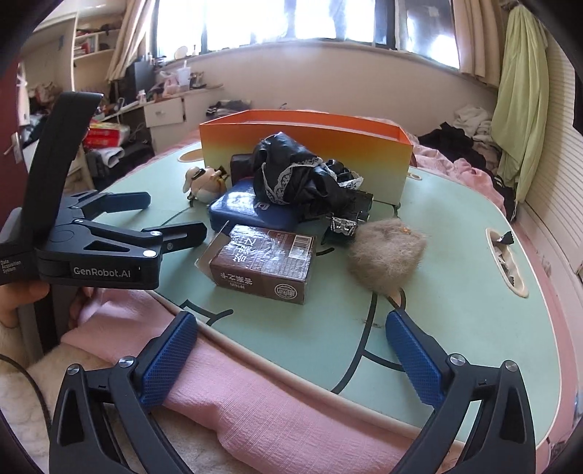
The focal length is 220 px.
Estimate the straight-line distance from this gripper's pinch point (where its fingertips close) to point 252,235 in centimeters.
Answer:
5.2

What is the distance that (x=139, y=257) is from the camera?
93 millimetres

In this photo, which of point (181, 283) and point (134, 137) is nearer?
point (181, 283)

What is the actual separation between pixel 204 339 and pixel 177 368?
0.03 meters

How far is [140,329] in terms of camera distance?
9.7cm

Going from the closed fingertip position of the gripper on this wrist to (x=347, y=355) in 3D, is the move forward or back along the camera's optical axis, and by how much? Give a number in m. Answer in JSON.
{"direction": "back", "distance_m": 0.029}

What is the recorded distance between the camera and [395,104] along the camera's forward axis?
1002mm

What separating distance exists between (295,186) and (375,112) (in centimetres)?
130.7

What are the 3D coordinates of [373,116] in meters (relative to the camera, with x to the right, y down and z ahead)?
(0.491, -0.780, 1.101)

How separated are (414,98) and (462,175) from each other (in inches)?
31.57

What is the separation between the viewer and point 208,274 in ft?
0.41

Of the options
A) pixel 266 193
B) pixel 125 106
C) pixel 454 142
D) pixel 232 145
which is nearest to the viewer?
pixel 266 193

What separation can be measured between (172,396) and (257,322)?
60 mm

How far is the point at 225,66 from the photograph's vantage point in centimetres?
113.3

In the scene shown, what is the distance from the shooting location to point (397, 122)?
1066 millimetres

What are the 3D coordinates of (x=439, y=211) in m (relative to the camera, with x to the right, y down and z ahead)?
(0.171, -0.043, 0.216)

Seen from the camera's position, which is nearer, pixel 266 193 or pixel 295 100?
pixel 266 193

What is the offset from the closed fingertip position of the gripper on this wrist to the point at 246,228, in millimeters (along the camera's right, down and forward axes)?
(-30, -50, 15)

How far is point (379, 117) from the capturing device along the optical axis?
1091 millimetres

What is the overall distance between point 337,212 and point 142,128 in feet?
5.94

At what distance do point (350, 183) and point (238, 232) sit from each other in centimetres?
8.5

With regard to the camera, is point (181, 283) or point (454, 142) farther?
point (454, 142)

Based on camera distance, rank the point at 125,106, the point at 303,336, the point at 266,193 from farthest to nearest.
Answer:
the point at 125,106 > the point at 266,193 > the point at 303,336

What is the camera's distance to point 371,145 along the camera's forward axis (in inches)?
6.99

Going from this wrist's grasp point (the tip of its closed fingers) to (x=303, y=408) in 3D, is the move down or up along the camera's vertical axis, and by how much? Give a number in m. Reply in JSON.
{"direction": "down", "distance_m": 0.032}

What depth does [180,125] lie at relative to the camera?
111.2 centimetres

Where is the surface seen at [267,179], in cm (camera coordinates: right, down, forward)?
(-1.6, -4.8, 15.0)
